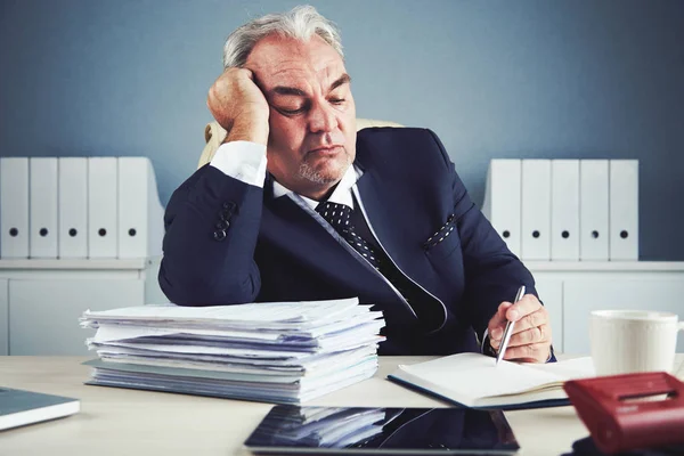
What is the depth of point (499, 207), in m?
2.850
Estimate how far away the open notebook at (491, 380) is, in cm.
89.2
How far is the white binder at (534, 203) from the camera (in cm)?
284.4
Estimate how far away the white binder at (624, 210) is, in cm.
283.8
